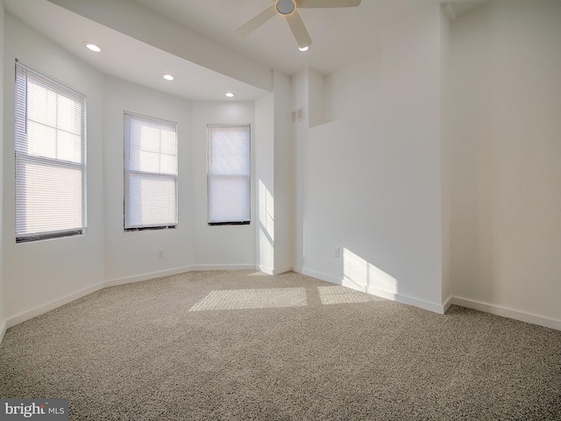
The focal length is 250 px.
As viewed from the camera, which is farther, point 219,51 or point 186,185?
point 186,185

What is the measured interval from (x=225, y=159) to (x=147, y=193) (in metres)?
1.33

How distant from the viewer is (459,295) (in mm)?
2789

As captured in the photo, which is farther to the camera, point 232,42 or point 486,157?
point 232,42

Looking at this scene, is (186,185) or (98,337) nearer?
(98,337)

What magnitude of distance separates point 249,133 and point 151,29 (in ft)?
6.32

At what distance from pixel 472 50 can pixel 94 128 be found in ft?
14.7

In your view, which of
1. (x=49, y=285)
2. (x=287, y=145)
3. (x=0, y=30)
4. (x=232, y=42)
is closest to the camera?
(x=0, y=30)

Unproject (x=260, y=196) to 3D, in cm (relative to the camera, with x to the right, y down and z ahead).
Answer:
(-33, -24, 420)

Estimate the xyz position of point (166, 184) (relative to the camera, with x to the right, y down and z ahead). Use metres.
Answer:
(-1.78, -0.41, 3.99)

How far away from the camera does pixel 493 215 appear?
256 cm

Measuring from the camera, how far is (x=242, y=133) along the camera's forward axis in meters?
4.33

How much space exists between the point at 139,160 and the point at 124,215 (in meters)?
0.82

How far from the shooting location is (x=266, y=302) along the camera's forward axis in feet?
9.68

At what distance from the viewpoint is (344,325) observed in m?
2.37

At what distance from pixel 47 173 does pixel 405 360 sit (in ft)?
12.5

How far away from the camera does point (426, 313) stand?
8.52 feet

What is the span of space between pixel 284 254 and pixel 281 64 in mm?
2914

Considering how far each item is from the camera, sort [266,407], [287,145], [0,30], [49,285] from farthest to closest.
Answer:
[287,145] → [49,285] → [0,30] → [266,407]

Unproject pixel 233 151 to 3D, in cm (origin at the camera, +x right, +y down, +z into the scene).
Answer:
(-80, -101, 432)

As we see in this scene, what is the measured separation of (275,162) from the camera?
13.1ft

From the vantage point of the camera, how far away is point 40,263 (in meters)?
2.64

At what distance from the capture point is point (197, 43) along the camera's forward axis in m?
3.08
